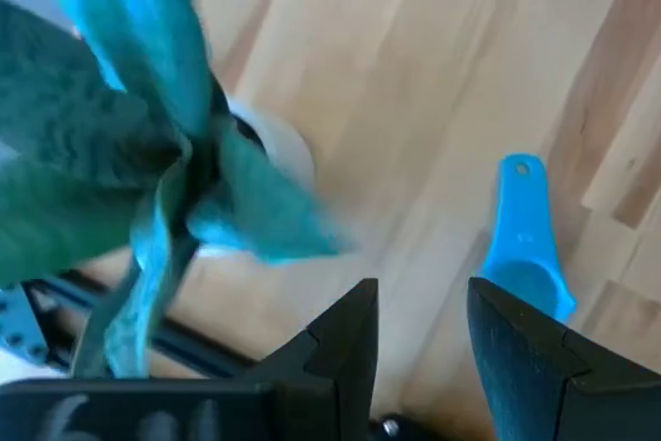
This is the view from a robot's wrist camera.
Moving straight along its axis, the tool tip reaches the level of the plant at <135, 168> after 7.9 cm.
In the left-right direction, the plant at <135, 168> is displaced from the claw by 12.4 cm left.
